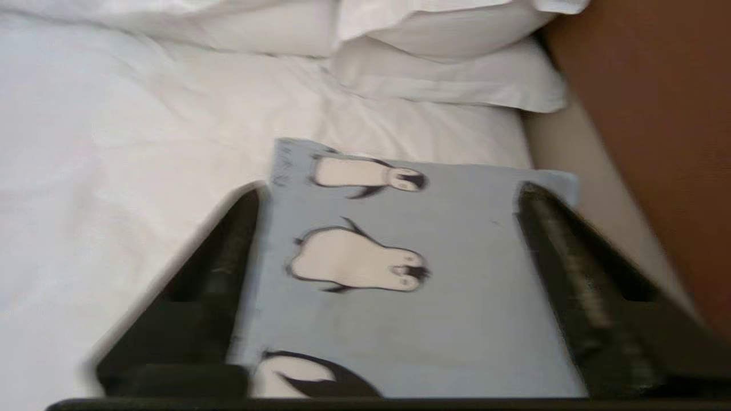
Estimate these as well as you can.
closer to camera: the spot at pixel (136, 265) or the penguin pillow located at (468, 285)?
penguin pillow located at (468, 285)
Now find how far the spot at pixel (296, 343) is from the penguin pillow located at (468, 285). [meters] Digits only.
0.142
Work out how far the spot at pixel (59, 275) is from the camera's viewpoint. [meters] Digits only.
0.415
